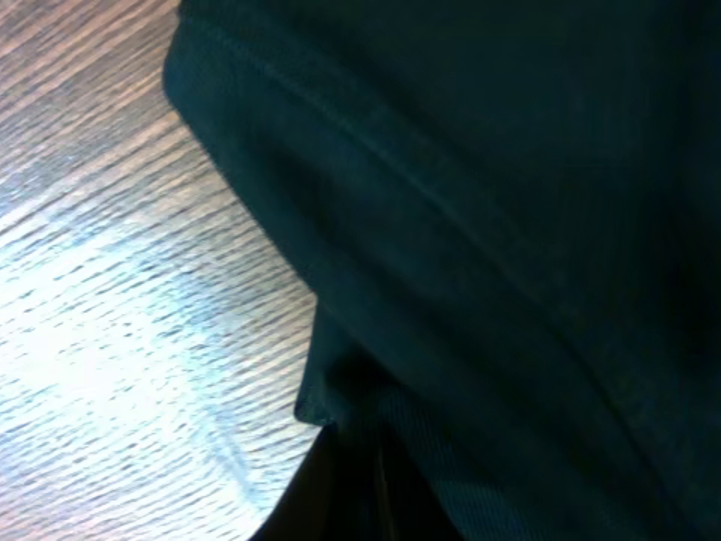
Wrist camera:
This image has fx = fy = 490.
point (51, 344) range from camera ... 107 millimeters
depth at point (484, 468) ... 106 millimeters
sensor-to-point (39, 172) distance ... 99 millimeters
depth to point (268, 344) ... 103 millimeters
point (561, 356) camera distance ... 101 millimeters
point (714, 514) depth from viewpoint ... 105 millimeters
